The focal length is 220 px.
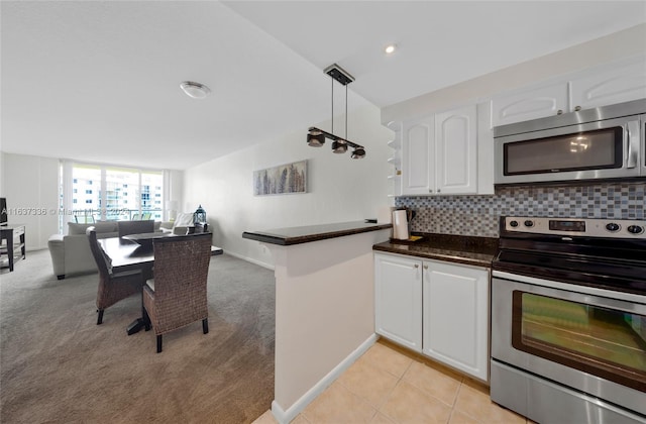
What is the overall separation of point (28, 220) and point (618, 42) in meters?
10.2

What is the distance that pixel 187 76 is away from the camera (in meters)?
2.13

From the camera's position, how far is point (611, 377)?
1.10 m

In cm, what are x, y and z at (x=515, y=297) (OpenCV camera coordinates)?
(113, 50, 131)

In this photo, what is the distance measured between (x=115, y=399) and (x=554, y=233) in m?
3.13

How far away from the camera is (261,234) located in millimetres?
1295

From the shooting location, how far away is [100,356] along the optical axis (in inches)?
70.8

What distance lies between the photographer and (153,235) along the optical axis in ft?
10.1

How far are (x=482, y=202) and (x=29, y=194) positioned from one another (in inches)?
377

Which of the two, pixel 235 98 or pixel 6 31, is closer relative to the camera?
pixel 6 31

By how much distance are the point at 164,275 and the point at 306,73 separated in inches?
85.1

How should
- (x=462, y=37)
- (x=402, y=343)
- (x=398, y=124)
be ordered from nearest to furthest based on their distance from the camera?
(x=462, y=37), (x=402, y=343), (x=398, y=124)

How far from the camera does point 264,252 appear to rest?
4281 mm

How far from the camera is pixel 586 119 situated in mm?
1369

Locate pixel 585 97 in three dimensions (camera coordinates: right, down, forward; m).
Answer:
(1.63, -0.71, 1.38)

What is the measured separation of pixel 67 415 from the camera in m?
1.30

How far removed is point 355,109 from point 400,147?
3.34 ft

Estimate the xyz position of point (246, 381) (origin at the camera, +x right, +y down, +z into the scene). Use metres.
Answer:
(-0.54, 1.20, 1.58)

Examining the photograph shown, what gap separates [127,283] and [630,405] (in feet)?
12.3

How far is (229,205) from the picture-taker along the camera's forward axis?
545cm

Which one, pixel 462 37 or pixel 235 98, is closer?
pixel 462 37

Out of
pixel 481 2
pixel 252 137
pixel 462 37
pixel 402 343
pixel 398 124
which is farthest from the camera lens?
pixel 252 137

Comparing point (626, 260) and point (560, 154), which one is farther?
point (560, 154)
